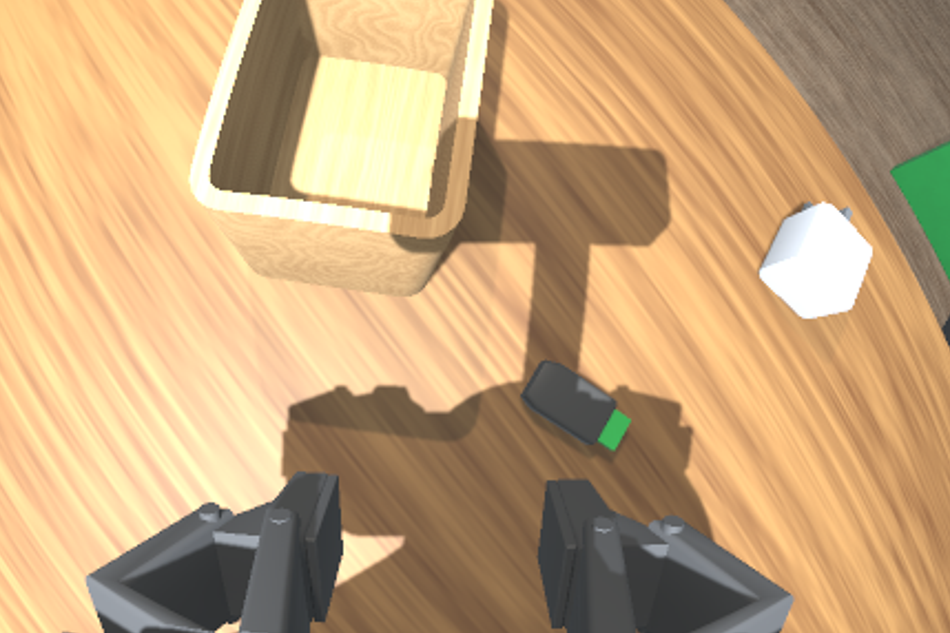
Using the gripper's own axes, the move from the fingertips to the plug at 818,262 is 6.5 inches right, 1.9 inches up and 4.4 inches forward.
In the gripper's frame, the bin at 348,105 sits relative to its pointing line, up or down, at 4.3 inches up.
To line up on pixel 277,78, the camera view shows the gripper should go up.
